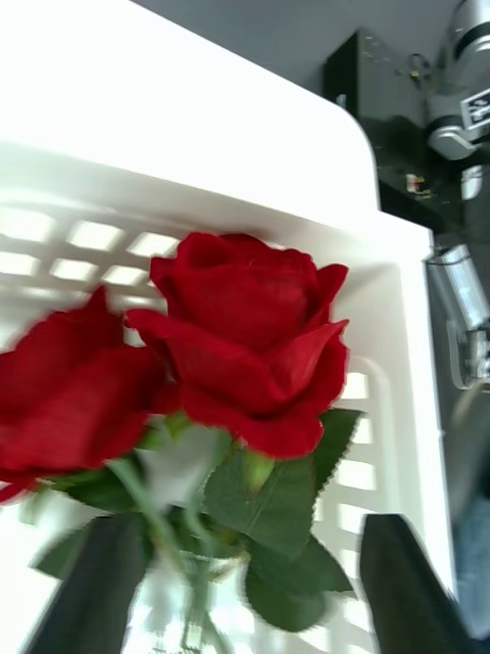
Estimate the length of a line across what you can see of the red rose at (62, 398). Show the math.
Actual size ≈ 6.0 cm
Opposite edges: (28, 333), (98, 466)
Size in pixels = √((98 - 28)² + (466 - 333)²) = 150 px
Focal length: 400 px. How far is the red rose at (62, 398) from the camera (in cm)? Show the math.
Depth = focal length × actual size / size in pixels = 400 × 6.0 / 150 = 16.0 cm
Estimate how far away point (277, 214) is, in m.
0.16
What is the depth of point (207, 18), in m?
1.30
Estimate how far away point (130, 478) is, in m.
0.20
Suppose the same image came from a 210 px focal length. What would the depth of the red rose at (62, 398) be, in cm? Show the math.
Depth = focal length × actual size / size in pixels = 210 × 6.0 / 150 = 8.4 cm
